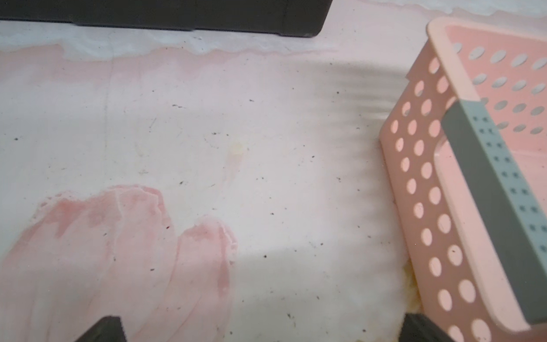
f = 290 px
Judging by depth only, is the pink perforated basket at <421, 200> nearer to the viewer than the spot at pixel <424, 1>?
yes

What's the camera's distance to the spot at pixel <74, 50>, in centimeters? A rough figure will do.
21 centimeters, roughly.

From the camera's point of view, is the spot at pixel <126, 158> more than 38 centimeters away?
no

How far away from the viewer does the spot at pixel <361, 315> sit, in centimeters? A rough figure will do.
15 centimeters, roughly.

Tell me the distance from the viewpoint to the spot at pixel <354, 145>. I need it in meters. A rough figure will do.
The depth is 0.22 meters.

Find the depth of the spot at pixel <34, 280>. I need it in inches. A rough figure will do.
Close to 5 inches.

